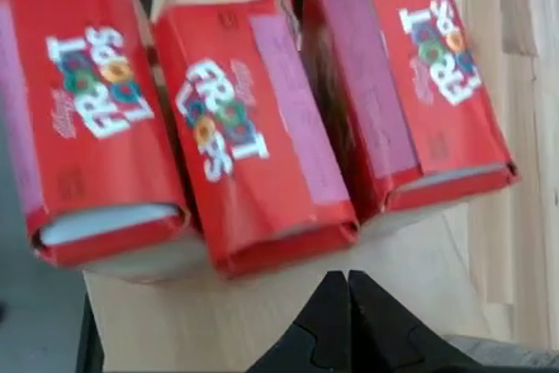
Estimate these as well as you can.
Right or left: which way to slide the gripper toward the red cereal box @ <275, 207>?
My answer: left.
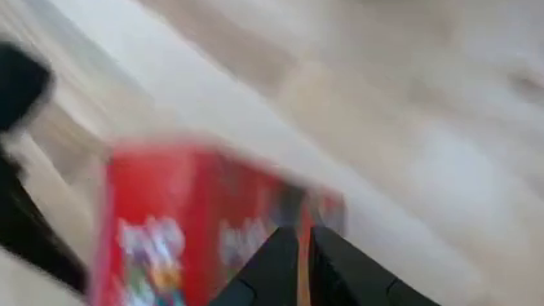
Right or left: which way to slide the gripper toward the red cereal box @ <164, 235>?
My answer: left.
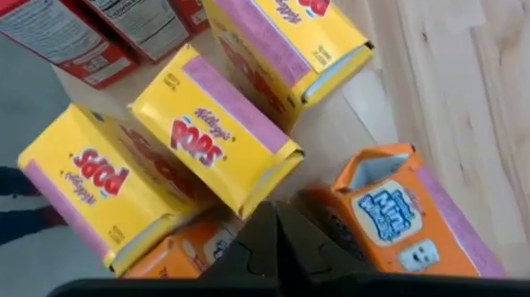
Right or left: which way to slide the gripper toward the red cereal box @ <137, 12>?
My answer: left.
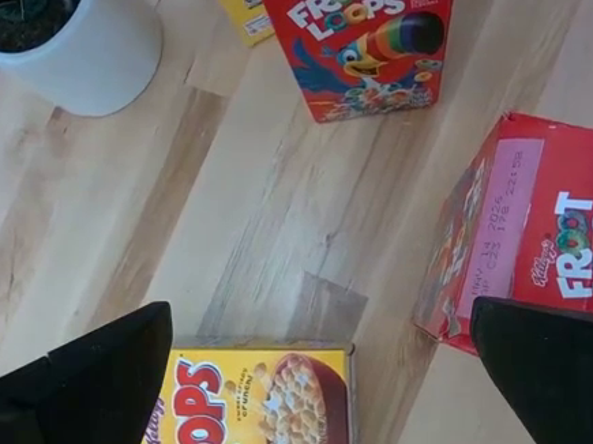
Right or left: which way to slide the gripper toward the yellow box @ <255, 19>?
My answer: left.
